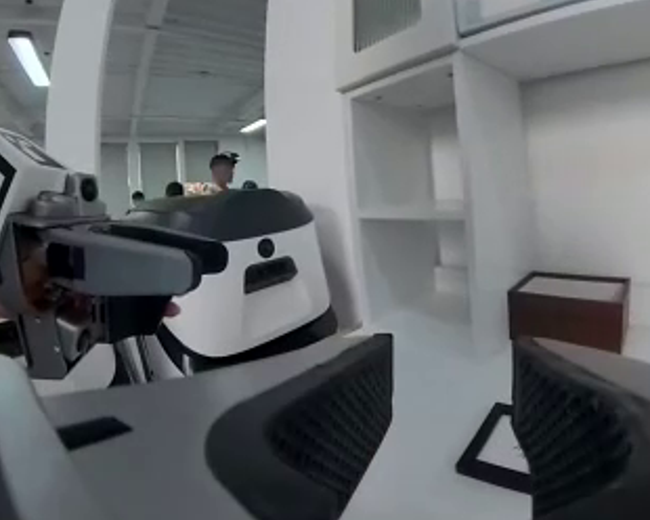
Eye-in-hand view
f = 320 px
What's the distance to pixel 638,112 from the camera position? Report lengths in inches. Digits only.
12.3
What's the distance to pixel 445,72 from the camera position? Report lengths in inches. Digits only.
16.6
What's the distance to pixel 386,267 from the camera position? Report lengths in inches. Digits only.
27.4
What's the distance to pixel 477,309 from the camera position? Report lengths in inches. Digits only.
17.7
